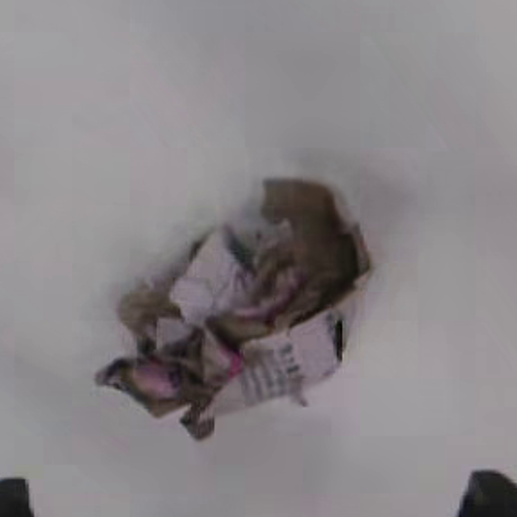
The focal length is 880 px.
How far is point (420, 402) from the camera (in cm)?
18.7
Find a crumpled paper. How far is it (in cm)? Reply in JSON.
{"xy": [242, 319], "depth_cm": 15.6}
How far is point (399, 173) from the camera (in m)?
0.17
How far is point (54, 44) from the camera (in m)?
0.16
